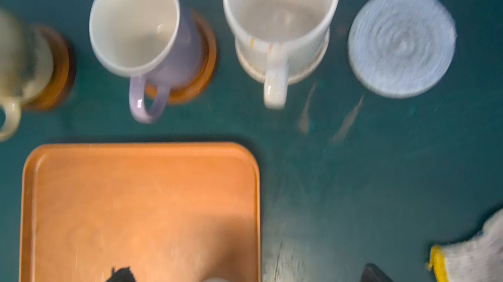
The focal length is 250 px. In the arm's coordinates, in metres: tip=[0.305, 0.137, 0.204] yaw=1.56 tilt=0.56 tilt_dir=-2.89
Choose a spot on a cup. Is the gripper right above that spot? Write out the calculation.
Cup: at (164, 60)
Going straight down, the gripper lands at: (266, 199)
Error right in the picture ≈ -0.083 m
Error up in the picture ≈ 0.126 m
Picture right, in the arm's axes = (cos(yaw), sin(yaw)) = (cos(1.56), sin(1.56)) = (0.011, 1.000)
Picture up, in the arm's axes = (-sin(yaw), cos(yaw)) = (-1.000, 0.011)
Move = error right · picture right + error up · picture up = -0.083 · (0.011, 1.000) + 0.126 · (-1.000, 0.011) = (-0.127, -0.082) m
New position = tip + move = (0.305, 0.137) + (-0.127, -0.082) = (0.178, 0.055) m
Distance to move = √((-0.127)² + (-0.082)²) = 0.151 m
Lined up (within 0.02 m)? 0.151 ≥ 0.02, so no
